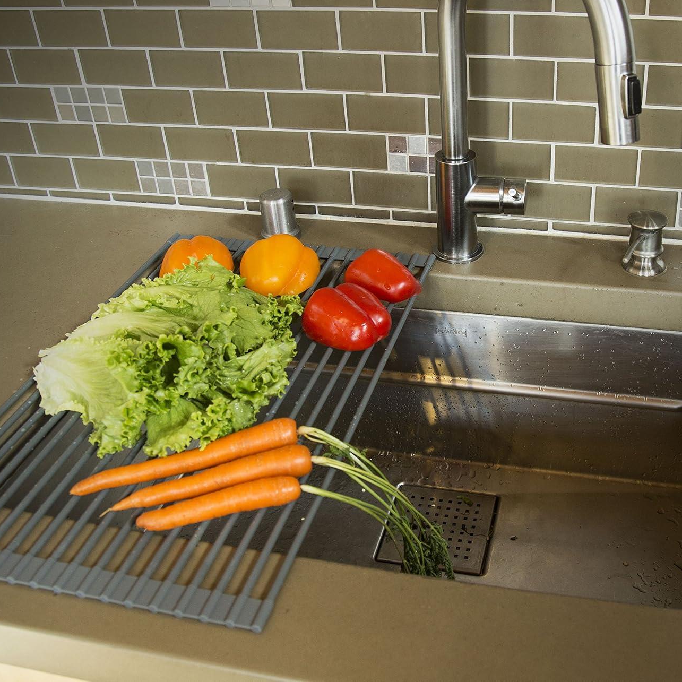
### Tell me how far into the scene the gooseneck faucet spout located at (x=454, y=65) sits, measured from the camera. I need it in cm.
138.0

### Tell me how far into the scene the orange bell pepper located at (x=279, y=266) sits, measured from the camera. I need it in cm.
145.2

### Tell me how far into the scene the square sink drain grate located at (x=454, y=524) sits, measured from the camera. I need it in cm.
143.7

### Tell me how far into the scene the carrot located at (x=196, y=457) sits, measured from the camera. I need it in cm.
125.1

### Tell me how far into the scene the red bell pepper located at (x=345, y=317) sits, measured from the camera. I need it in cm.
137.1

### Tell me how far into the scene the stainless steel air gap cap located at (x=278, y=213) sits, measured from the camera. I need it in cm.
158.1

